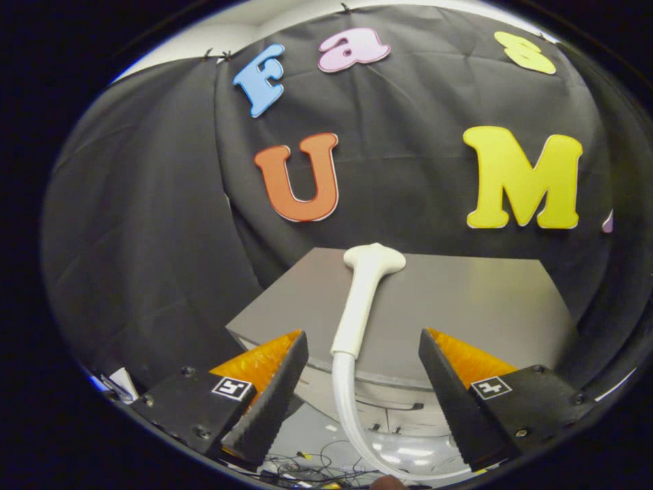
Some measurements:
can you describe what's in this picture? a white wand-like tool with a pale hose or cable rests on a grey surface between two gripper jaws, with colourful letters on a black curtain behind it.
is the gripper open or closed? open
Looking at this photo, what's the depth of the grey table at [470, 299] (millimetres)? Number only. 238
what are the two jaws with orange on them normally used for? gripping and picking things up
